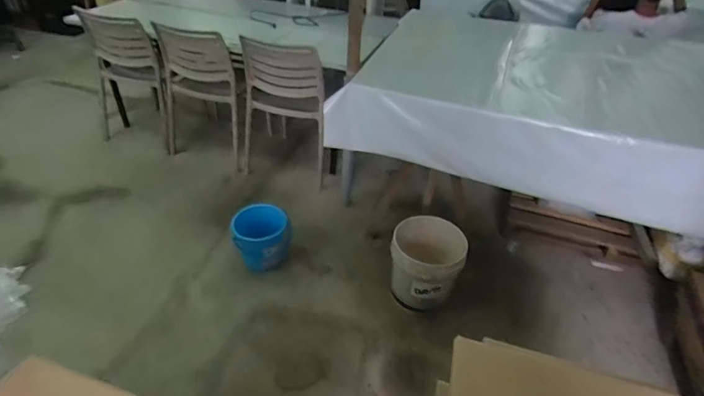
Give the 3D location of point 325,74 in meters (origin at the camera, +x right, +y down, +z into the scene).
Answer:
(-0.143, -0.670, 2.288)

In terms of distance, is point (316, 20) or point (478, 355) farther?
point (316, 20)

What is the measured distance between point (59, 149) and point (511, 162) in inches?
92.47

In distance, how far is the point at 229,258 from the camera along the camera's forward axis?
198.2 cm

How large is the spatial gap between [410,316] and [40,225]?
181.3 centimetres

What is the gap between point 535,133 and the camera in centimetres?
156.2

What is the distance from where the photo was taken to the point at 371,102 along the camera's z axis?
1.683 meters

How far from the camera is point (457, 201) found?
194.7 cm

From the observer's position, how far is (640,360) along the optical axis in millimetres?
1667

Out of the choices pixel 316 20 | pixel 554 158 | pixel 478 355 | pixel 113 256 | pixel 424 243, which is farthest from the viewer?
pixel 316 20

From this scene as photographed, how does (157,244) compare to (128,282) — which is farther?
(157,244)

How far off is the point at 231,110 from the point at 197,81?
236mm

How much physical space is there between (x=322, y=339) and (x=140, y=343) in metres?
0.702

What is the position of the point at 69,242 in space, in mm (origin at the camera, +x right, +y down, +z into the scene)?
(-1358, 213, 2031)

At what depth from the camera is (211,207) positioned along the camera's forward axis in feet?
7.677

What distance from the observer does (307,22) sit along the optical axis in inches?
97.40

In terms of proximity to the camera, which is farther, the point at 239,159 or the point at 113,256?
the point at 239,159

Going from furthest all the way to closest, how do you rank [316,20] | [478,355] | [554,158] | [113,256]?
[316,20]
[113,256]
[554,158]
[478,355]

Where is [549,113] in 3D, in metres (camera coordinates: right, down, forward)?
(0.698, -0.299, 1.493)

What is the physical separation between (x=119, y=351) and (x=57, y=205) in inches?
38.27

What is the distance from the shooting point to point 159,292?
1.857 m

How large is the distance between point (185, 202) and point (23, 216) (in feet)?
2.394

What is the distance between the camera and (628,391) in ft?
2.613
